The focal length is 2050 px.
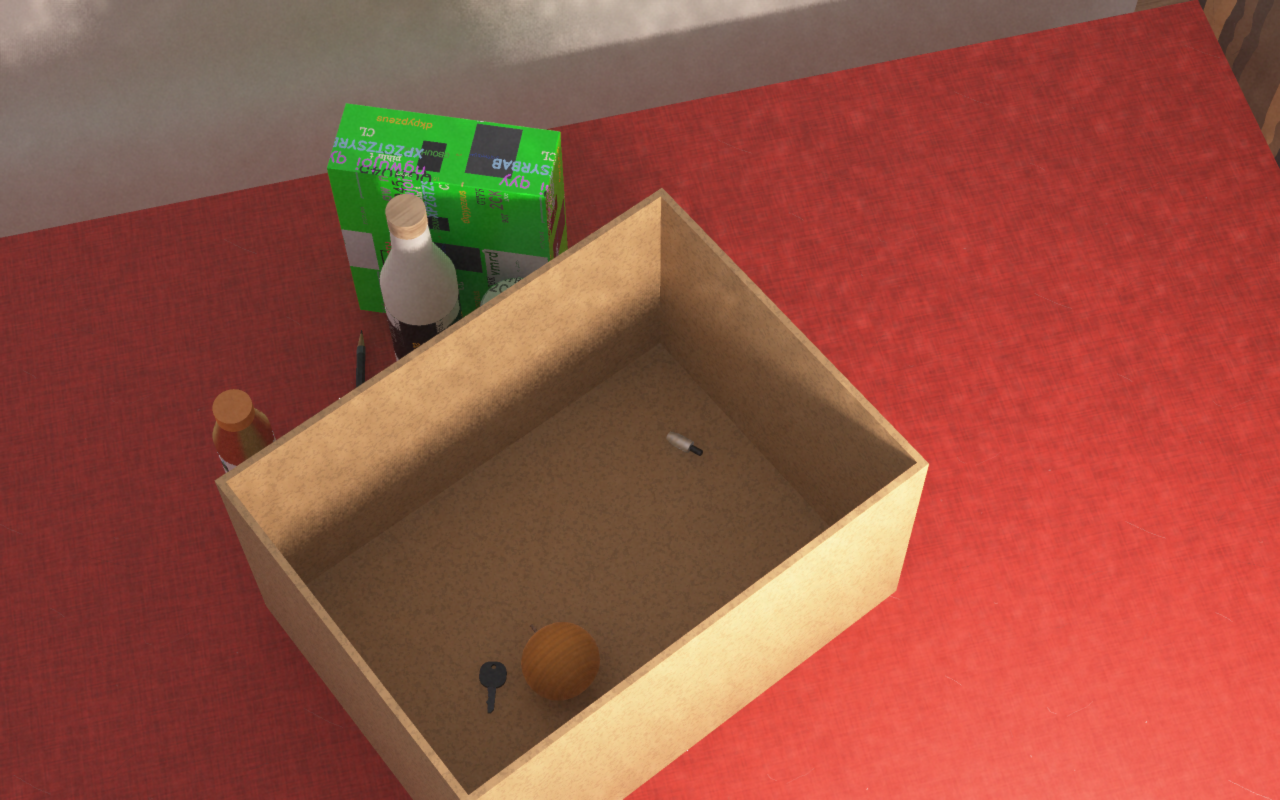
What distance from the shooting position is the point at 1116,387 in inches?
67.60

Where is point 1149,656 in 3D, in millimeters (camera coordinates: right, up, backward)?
(398, -200, -1600)

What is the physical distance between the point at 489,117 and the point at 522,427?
45.7 cm

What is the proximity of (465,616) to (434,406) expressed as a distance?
0.584 ft

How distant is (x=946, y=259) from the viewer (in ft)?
5.840

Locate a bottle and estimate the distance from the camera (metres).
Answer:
(416,279), 1.576 metres

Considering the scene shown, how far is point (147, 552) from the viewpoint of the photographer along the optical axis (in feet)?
5.404

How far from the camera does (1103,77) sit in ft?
6.153

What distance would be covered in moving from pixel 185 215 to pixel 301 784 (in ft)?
1.771

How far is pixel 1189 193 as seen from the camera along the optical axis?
1.812 meters

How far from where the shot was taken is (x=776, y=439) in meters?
1.639

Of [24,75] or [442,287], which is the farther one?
[24,75]

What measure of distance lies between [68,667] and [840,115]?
0.823 m

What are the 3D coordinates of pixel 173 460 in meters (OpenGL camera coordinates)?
(-0.384, -0.050, -1.688)

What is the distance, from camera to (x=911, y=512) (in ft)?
4.906

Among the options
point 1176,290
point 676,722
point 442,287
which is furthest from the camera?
point 1176,290

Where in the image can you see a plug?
(683, 443)

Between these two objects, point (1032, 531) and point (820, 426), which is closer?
point (820, 426)

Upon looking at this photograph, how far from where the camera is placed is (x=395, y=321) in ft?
5.328
